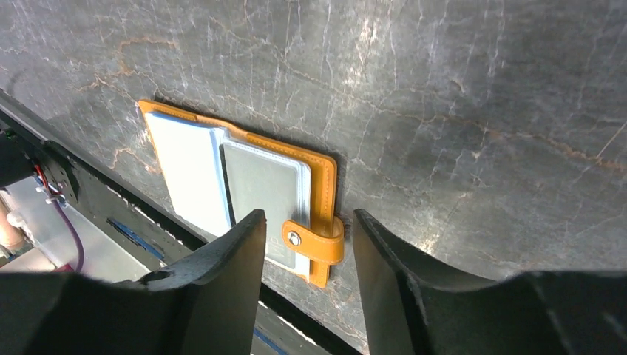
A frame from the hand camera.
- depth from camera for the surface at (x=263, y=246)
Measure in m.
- 0.140 meters
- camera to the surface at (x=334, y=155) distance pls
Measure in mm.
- 168 millimeters
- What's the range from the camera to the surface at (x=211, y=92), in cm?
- 19.4 centimeters
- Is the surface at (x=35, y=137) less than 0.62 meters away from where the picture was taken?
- yes
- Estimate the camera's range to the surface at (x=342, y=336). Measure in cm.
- 25.4 centimeters
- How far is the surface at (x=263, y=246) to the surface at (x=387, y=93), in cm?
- 8.5 centimeters
